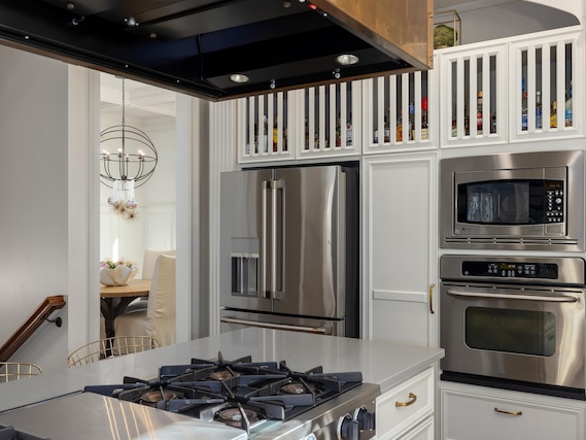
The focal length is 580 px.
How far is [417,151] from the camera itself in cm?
317

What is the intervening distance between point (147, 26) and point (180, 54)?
0.70ft

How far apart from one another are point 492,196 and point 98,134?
243 centimetres

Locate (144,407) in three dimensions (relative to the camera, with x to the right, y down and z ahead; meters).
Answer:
(-0.32, 0.41, 1.27)

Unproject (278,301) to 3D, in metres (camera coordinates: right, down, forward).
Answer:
(-0.08, 0.46, 3.31)

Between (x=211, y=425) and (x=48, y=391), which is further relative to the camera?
(x=48, y=391)

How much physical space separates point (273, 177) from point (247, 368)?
5.78 feet

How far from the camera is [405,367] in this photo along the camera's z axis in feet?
6.13

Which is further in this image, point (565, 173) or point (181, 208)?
point (181, 208)

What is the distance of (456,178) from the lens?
3.05 m

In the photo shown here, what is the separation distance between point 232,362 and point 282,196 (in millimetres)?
1603

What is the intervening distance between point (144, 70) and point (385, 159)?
5.90 ft

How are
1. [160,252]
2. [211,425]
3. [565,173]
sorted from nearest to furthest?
[211,425], [565,173], [160,252]

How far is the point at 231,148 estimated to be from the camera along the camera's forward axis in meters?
3.76

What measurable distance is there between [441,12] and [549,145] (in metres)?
1.17

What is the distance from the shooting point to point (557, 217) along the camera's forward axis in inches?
109

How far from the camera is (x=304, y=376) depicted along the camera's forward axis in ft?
5.34

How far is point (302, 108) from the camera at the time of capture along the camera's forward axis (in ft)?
11.6

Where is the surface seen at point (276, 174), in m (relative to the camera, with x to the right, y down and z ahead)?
(-0.09, -0.26, 3.34)

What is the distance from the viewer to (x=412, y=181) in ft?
10.4

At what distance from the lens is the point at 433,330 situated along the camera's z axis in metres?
3.11

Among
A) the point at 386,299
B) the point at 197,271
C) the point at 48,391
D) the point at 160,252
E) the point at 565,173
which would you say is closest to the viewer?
the point at 48,391
